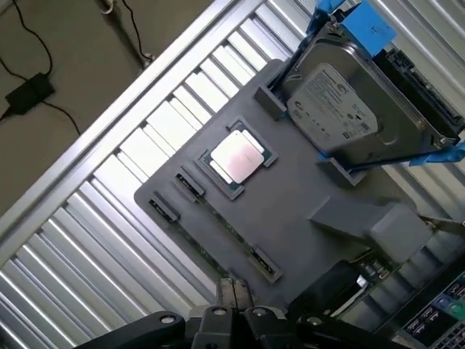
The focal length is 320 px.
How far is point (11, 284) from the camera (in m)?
0.34
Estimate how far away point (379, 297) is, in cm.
33.7
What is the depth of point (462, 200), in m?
0.33
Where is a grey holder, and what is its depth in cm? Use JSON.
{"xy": [287, 210], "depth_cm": 32.6}
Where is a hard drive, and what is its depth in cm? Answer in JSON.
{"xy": [336, 113], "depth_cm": 23.8}
